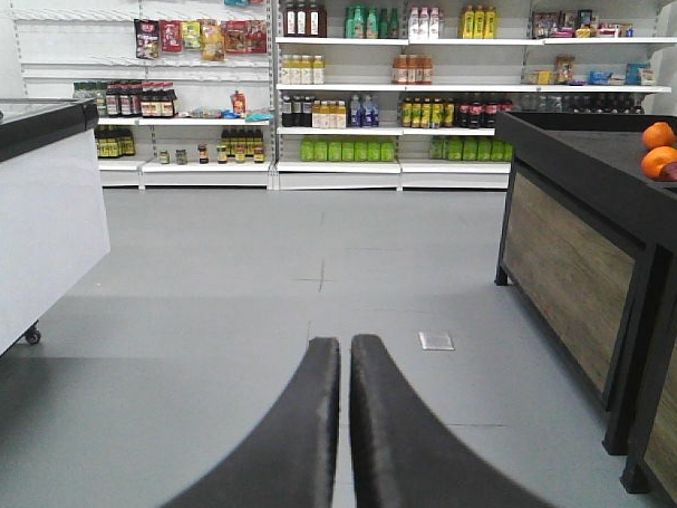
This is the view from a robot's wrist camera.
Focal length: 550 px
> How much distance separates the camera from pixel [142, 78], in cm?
approx. 404 cm
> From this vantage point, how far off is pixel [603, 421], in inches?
approx. 63 in
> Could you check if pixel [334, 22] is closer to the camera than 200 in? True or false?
true
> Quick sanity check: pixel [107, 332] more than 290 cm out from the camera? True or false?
false
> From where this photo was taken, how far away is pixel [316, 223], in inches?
approx. 129 in
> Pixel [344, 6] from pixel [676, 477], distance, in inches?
approx. 141 in
